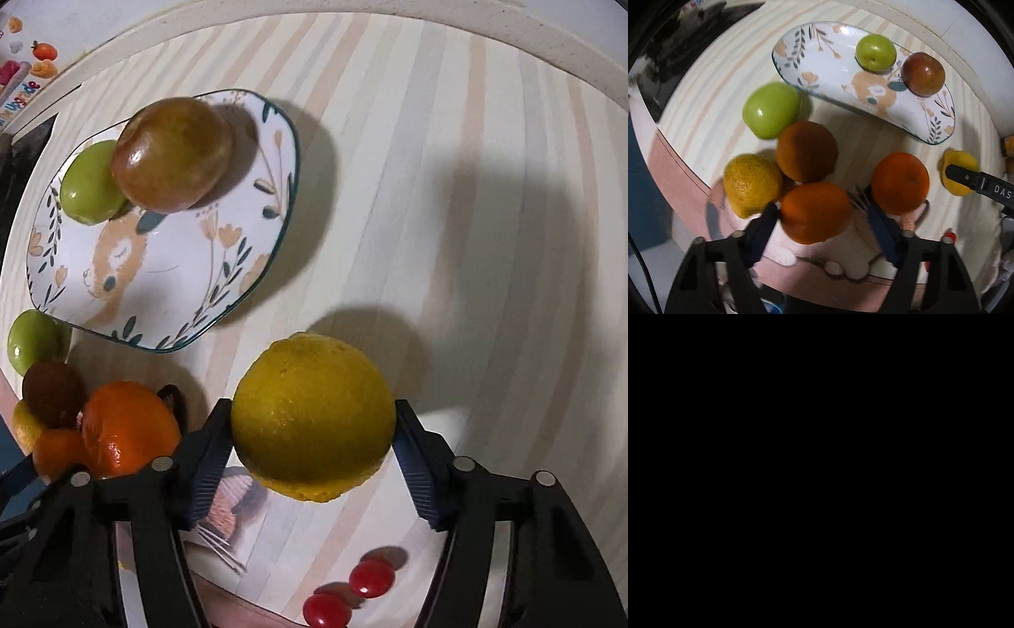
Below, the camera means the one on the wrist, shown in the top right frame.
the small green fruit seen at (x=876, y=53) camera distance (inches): 5.0
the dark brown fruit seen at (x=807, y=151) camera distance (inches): 4.4
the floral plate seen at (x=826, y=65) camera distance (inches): 6.4
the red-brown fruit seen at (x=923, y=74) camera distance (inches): 4.9
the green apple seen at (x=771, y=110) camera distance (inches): 4.5
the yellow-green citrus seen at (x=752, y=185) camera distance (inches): 4.1
